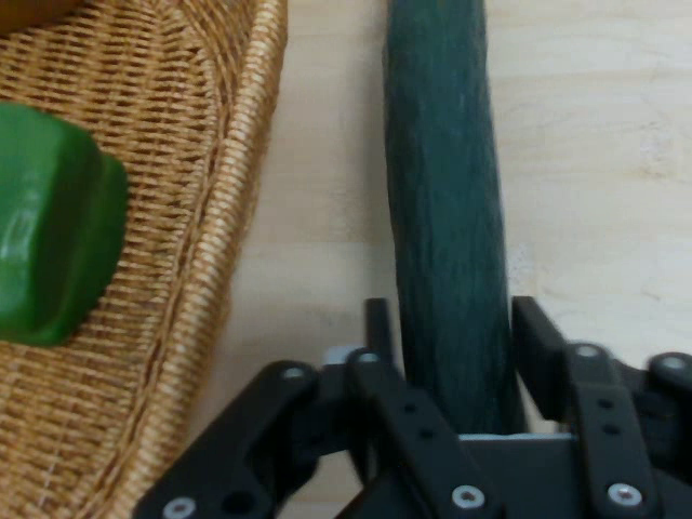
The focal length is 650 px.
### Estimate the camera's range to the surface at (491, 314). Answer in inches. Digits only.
7.1

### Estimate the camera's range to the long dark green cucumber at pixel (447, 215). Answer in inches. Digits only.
7.4

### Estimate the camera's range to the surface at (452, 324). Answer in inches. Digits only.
7.1

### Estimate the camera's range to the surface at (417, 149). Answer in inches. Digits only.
7.7

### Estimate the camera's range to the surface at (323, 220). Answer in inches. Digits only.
10.1

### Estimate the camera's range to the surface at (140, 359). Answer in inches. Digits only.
9.6

